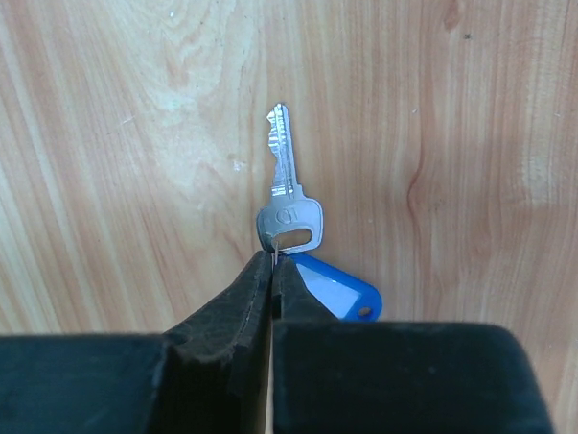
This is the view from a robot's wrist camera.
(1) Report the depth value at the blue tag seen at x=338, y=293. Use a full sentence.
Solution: Relative to the camera, the blue tag seen at x=338, y=293 sits at a depth of 15.6 centimeters.
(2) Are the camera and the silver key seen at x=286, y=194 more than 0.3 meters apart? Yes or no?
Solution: No
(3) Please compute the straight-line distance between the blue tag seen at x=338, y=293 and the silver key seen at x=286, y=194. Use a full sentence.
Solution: The straight-line distance between the blue tag seen at x=338, y=293 and the silver key seen at x=286, y=194 is 4.3 centimeters.
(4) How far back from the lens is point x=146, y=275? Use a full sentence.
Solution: From the viewpoint of this photo, point x=146, y=275 is 16.0 centimeters away.
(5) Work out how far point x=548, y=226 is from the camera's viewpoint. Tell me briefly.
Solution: Point x=548, y=226 appears at a camera distance of 15.2 centimeters.
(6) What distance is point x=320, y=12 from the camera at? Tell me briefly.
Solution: Point x=320, y=12 appears at a camera distance of 12.8 centimeters.
